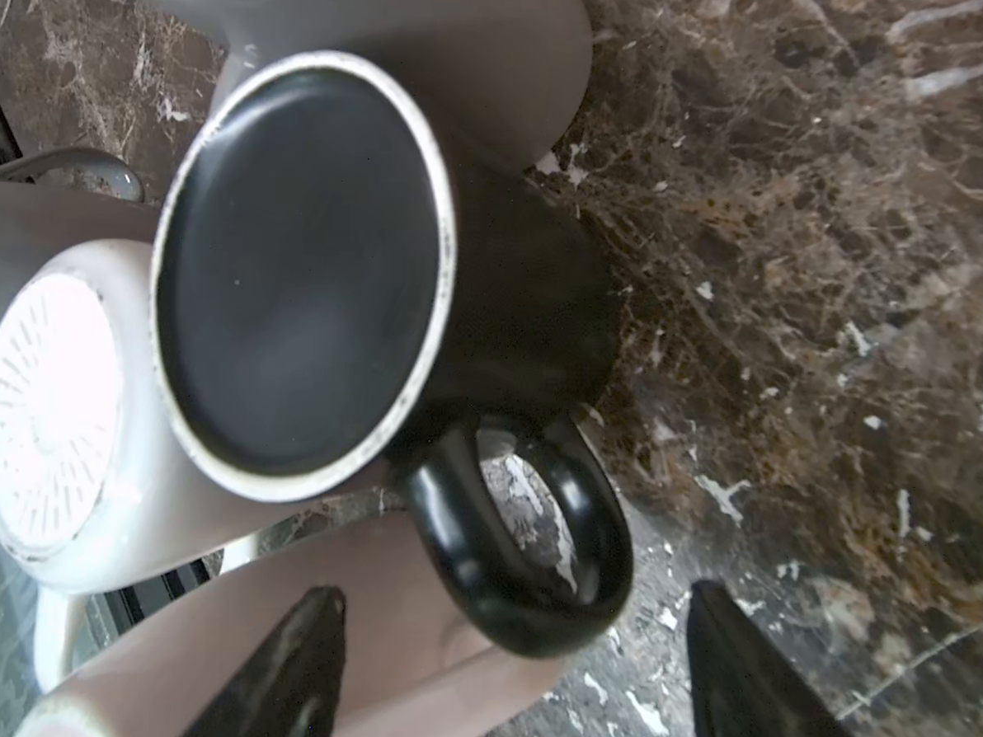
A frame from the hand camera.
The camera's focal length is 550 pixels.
<question>Would cropping away the left half of this picture keep the black mug at (304, 271) in view?</question>
<answer>no</answer>
<question>Ignoring the half of the frame that the black mug at (304, 271) is missing from, which half remains to look at, left or right?</question>
<answer>left</answer>
